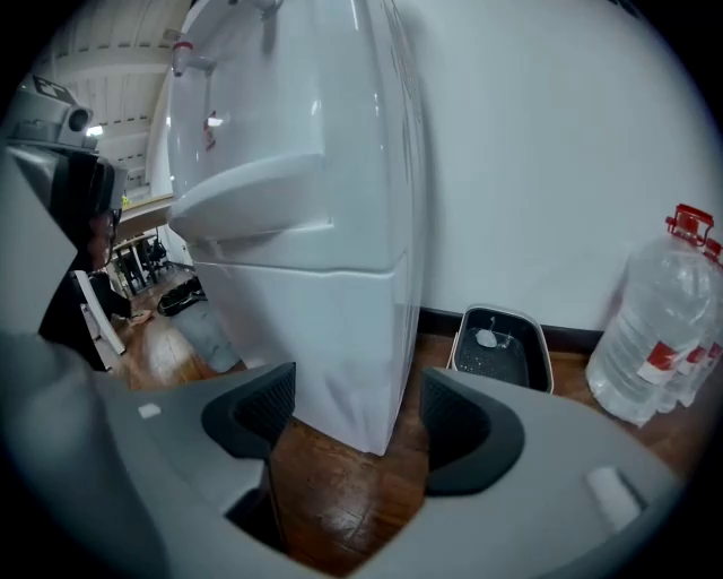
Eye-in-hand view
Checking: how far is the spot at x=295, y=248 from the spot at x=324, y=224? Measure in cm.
Roughly 2.6 centimeters in a straight line.
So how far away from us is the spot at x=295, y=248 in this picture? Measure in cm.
9.3 centimeters.
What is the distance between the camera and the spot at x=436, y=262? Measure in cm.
Depth: 37.1 centimeters.
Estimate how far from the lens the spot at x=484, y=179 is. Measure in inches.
10.5 inches, roughly.
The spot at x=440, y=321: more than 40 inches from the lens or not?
no
